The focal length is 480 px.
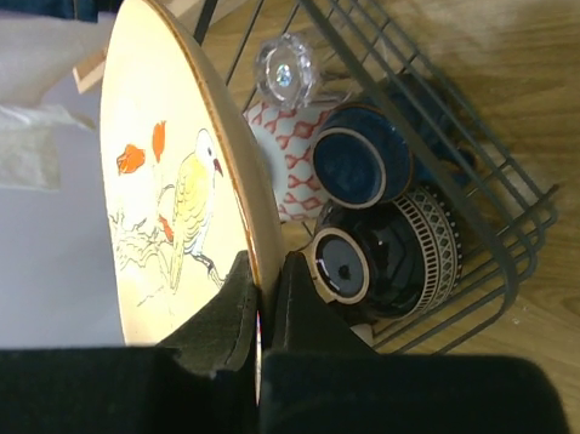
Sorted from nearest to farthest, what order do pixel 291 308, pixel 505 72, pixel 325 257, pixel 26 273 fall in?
pixel 291 308 → pixel 505 72 → pixel 325 257 → pixel 26 273

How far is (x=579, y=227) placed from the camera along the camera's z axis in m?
0.28

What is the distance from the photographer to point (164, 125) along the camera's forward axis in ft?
0.70

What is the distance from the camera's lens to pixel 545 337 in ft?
1.03

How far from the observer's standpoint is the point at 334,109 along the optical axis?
0.894 ft

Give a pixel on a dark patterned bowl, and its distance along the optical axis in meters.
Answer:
[414, 252], 0.297 meters

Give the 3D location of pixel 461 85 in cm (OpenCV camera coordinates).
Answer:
(11.3, -8.6, 30.8)

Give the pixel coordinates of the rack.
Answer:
(485, 184)

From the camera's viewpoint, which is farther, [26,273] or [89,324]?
[89,324]

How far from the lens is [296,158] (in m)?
0.36

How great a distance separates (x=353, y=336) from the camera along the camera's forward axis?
3.31 inches

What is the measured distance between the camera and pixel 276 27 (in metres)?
0.42

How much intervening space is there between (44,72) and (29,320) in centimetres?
46.8

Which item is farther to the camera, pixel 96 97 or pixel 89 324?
pixel 89 324

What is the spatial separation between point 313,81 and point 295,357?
269 mm

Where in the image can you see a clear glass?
(285, 70)

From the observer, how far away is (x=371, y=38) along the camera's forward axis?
35.0 centimetres

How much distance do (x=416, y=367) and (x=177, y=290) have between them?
0.21m

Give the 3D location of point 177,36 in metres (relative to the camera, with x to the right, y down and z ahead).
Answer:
(-0.032, -0.052, 0.135)

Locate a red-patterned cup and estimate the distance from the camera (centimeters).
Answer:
[291,167], 35.8 centimeters

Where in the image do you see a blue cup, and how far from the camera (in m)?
(356,155), 0.257 m

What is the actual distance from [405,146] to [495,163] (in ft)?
0.28
